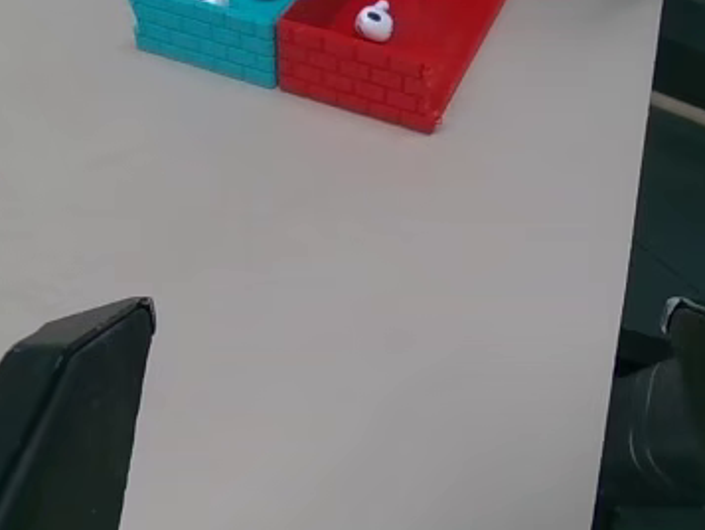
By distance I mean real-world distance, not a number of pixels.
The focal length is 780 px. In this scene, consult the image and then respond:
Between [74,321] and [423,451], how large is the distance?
162mm

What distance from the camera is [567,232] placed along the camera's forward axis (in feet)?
0.970

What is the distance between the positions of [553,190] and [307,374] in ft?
0.425

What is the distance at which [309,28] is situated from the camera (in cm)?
31.3

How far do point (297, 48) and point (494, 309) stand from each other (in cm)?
13.6

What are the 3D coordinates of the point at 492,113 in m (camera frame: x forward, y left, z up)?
(0.337, -0.060, 0.065)

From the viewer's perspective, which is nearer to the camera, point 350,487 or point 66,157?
point 350,487

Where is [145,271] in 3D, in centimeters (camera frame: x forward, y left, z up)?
(27.0, 7.2, -0.3)

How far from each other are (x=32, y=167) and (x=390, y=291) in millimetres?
147

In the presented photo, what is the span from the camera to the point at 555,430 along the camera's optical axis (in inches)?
9.48

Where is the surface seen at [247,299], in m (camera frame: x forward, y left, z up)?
(0.265, 0.036, -0.012)

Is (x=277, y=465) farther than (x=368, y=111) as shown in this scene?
No

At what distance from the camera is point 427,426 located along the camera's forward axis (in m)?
0.239

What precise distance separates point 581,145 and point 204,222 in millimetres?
159

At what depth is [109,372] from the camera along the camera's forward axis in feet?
0.277

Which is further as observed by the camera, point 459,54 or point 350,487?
point 459,54

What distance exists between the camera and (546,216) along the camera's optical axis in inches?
11.82

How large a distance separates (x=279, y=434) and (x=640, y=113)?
0.219 metres

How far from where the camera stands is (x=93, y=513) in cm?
7.8

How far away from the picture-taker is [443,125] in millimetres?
330

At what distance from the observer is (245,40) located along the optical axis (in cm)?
32.7
